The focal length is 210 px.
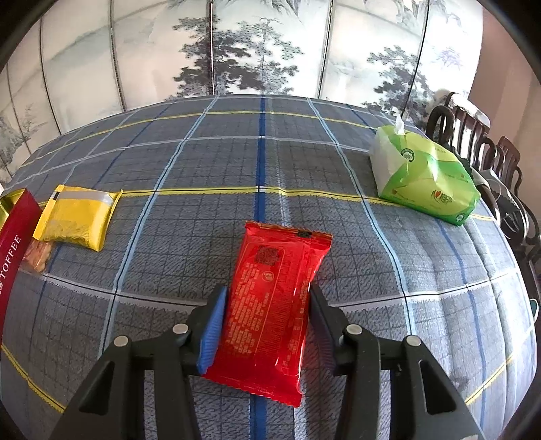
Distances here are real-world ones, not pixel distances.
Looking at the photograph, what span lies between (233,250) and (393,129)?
207 millimetres

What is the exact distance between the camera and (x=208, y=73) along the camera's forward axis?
2.152 feet

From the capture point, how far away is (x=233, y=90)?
74.2 centimetres

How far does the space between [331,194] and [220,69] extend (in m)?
0.834

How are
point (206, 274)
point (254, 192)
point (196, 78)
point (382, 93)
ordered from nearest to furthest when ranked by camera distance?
point (206, 274), point (254, 192), point (196, 78), point (382, 93)

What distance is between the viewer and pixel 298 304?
0.345 ft

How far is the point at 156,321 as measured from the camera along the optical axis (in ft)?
0.360

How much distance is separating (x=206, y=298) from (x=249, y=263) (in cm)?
3.6

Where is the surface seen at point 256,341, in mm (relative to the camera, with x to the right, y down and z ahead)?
(-5, 53, 93)

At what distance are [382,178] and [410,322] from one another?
144 millimetres

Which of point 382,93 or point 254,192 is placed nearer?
point 254,192

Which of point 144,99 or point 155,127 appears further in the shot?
point 144,99

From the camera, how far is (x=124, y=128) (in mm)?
298

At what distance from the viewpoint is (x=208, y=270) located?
13.5cm

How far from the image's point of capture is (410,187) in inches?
6.42

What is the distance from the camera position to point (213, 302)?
9.6 cm

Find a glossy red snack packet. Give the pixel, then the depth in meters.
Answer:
(274,305), 0.105 meters

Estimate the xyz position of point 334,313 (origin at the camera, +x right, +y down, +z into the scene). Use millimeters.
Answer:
(31, 36, 86)
